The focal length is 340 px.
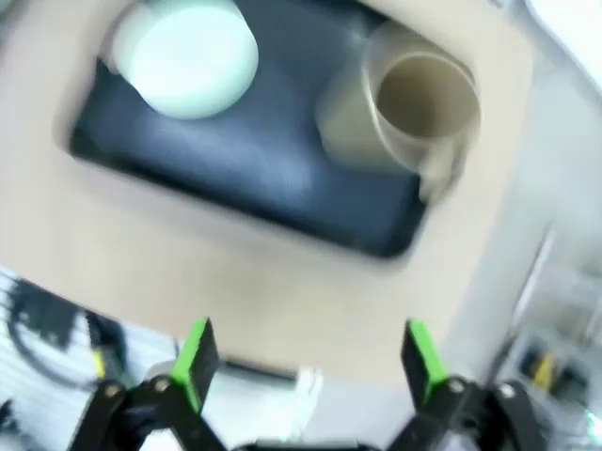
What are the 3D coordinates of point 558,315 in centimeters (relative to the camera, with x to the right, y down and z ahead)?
(151.3, 49.0, 160.0)

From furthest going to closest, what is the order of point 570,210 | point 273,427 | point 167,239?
1. point 570,210
2. point 273,427
3. point 167,239

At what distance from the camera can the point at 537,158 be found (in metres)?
1.310

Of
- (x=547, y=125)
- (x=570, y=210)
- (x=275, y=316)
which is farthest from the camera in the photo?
(x=570, y=210)

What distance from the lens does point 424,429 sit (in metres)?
0.073

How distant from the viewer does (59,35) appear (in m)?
0.256

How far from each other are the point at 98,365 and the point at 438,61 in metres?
0.560

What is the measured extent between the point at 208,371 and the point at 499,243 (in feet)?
5.052

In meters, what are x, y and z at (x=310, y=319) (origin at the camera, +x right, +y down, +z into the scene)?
(0.006, 0.095, 0.365)

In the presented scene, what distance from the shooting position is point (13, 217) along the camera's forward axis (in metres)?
0.276

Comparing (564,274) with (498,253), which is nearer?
(498,253)

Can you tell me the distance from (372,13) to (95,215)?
0.368 metres

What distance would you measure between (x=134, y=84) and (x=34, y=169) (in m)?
0.162

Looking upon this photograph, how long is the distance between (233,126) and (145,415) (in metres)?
0.278

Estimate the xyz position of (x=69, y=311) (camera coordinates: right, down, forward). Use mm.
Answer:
(-366, 121, 430)

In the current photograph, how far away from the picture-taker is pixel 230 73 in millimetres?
255

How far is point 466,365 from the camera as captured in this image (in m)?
1.510

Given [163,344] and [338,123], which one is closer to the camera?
[338,123]

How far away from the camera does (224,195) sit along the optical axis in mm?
322

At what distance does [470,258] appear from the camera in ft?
1.302

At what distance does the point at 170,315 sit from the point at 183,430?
28.2cm

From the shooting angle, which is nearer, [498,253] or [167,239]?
[167,239]

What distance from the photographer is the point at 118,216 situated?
1.000 ft
